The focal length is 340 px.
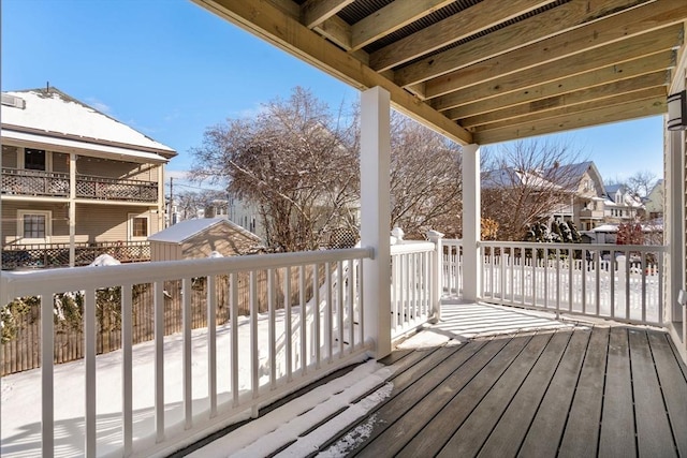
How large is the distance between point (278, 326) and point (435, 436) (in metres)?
3.12

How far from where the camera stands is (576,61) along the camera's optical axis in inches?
109

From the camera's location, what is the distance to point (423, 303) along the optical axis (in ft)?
12.0

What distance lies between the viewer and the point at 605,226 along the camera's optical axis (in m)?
7.95

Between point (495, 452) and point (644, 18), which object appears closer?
point (495, 452)

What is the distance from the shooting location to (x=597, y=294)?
147 inches

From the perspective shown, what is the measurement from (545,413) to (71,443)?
2.48m

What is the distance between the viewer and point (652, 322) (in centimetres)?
352

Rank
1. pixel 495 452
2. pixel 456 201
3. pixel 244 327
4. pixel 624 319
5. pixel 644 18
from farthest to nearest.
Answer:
pixel 456 201 > pixel 244 327 > pixel 624 319 > pixel 644 18 > pixel 495 452

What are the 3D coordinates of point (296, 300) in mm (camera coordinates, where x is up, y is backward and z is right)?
(-963, -4605, -625)

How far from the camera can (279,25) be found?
200 cm

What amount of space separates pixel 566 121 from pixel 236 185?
4207 millimetres

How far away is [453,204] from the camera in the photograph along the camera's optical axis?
7633 mm

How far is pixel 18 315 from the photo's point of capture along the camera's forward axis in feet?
6.84

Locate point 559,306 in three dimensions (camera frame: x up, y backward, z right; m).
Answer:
(-0.91, -4.07, 2.56)

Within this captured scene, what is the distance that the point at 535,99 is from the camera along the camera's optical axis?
334 cm

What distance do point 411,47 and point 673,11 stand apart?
160 cm

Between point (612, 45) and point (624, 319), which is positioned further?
point (624, 319)

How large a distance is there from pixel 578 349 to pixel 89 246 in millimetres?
3672

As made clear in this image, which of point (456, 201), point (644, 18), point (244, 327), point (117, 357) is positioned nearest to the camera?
point (644, 18)

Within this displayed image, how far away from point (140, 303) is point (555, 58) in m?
3.73

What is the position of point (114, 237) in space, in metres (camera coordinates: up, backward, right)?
(-0.05, -2.11, -1.41)

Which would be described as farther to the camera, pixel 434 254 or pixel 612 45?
pixel 434 254
